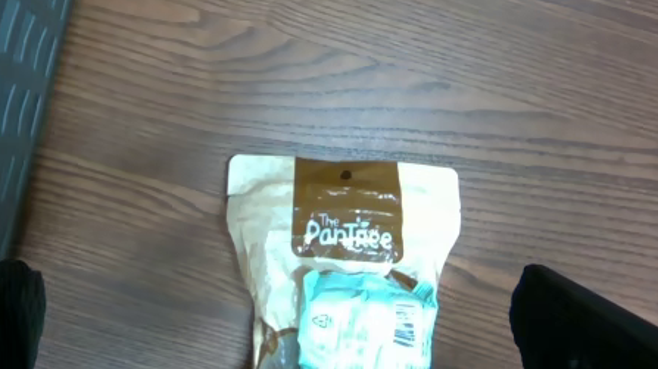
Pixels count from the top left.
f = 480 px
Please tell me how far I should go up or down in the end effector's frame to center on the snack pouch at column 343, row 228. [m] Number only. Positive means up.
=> -0.118
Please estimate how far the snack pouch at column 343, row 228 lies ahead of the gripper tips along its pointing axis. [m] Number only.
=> 0.165
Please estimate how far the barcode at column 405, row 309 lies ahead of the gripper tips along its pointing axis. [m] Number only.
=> 0.126
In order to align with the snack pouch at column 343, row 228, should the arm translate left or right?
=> right
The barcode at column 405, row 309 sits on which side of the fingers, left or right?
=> right
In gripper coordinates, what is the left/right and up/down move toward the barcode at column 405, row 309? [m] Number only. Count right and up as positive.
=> [0.079, -0.144]
